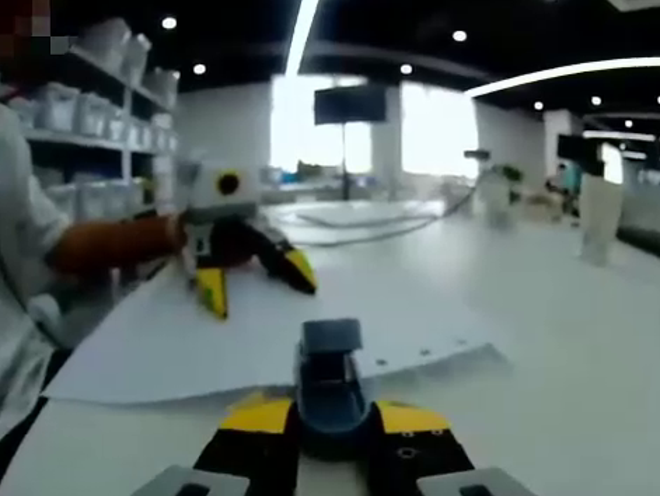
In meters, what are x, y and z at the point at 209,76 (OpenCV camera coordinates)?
(-1.892, -2.764, 3.891)

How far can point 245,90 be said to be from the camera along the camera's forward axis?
13.306 ft

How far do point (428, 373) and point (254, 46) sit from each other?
4.377m

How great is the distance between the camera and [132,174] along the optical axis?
2289mm

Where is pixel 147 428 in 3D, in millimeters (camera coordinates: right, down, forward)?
(-88, 85, 104)

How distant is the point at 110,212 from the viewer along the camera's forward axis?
1703mm

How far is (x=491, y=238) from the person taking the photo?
0.479 m

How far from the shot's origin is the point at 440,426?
7.8 centimetres

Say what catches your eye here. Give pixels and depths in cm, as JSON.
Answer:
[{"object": "punch", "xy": [330, 376], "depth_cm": 11.5}, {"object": "paper", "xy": [227, 341], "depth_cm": 18.7}]

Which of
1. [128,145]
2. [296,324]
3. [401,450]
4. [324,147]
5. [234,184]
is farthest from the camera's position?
[324,147]

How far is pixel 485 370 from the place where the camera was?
0.475 ft

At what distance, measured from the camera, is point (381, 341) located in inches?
7.24

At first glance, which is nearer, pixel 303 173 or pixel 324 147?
pixel 303 173

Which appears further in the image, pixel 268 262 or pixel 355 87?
pixel 355 87

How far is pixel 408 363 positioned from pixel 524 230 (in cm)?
56.9

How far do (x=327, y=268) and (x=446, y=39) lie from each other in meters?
4.403

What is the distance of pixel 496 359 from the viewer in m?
0.153

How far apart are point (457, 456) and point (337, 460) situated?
0.179 feet
